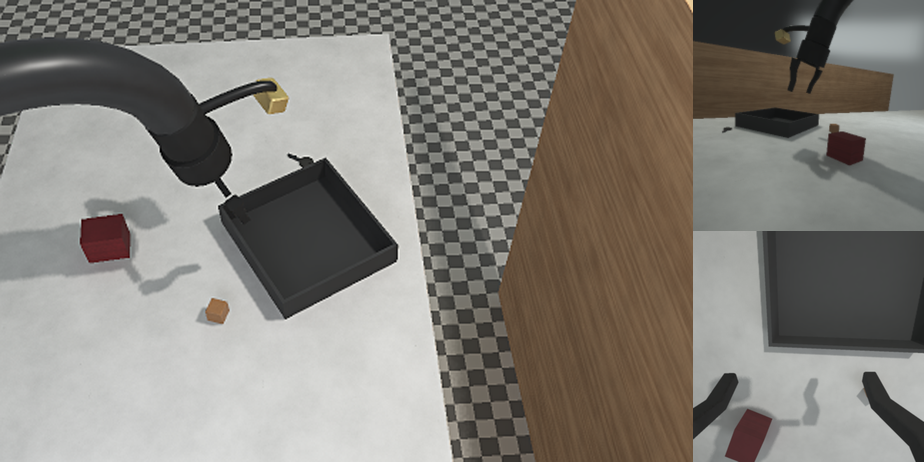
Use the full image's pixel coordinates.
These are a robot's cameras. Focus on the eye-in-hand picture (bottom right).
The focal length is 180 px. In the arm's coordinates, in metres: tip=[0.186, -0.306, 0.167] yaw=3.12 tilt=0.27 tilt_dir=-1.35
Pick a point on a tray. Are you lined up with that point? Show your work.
Tray: at (845, 290)
Spot straight below the gripper: (807, 347)
Gap right in the image ≈ 0.046 m
Gap up in the image ≈ 0.065 m
Image right, in the arm's axes = (cos(yaw), sin(yaw)) = (cos(3.12), sin(3.12)) = (-1.000, 0.022)
Image up, in the arm's axes = (-sin(yaw), cos(yaw)) = (-0.022, -1.000)
Move = gap right × image right + gap up × image up = 0.046 × (-1.000, 0.022) + 0.065 × (-0.022, -1.000) = (-0.047, -0.064) m
Target = tip + move = (0.186, -0.306) + (-0.047, -0.064) = (0.139, -0.370) m
Length of the move = √((-0.047)² + (-0.064)²) = 0.079 m
Lined up (within 0.02 m)? 0.079 ≥ 0.02, so no
